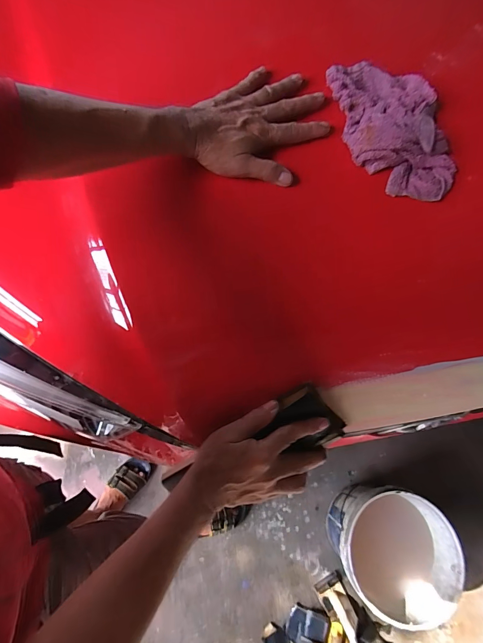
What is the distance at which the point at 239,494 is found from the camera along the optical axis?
1.218 ft

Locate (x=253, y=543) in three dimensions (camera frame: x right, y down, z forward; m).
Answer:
(0.042, 0.759, 1.114)

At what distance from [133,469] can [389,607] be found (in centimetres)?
88.2

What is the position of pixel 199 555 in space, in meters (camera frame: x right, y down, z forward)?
(-0.142, 0.799, 1.115)

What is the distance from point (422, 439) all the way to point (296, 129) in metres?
1.263

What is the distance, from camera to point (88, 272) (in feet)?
1.328

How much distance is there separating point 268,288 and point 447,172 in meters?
0.272

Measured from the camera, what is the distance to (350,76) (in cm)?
43.5

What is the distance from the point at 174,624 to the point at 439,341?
48.49 inches

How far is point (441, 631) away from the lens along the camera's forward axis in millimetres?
1038

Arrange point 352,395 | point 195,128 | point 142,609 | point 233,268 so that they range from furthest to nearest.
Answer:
1. point 233,268
2. point 352,395
3. point 195,128
4. point 142,609

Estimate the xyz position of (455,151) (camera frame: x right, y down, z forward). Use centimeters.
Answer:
(28.2, -22.4, 43.0)

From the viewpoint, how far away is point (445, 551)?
90.0cm

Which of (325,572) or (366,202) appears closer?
(366,202)

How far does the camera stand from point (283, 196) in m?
0.423

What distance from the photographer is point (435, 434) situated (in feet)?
4.170

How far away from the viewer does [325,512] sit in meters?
1.137

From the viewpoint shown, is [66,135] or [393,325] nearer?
[66,135]

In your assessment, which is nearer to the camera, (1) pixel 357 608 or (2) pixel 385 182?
(2) pixel 385 182

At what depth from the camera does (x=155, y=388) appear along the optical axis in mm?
413

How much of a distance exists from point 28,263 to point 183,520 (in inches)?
15.19

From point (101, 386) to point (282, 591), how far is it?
1082 mm

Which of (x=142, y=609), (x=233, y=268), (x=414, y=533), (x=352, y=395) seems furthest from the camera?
(x=414, y=533)
